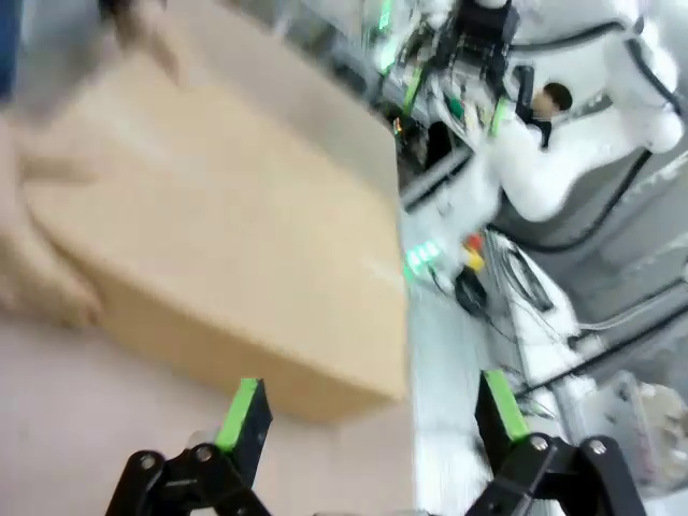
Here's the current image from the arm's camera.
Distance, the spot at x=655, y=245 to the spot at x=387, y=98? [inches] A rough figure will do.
Approx. 111 inches
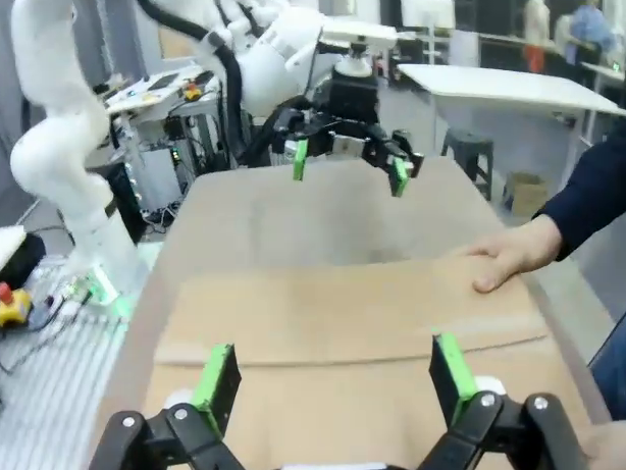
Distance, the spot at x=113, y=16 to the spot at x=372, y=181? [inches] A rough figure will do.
Approx. 193 inches
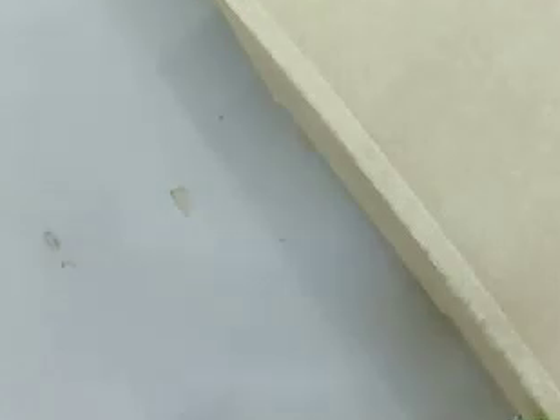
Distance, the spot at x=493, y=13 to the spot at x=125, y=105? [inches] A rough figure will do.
Approx. 7 inches
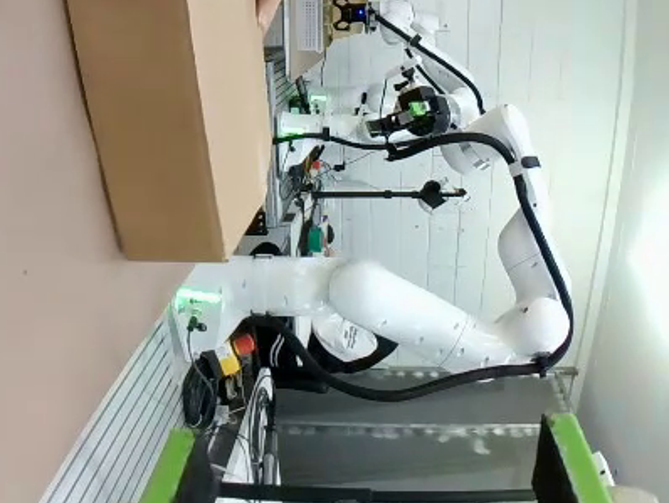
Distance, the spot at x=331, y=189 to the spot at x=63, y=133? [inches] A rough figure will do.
Approx. 108 inches
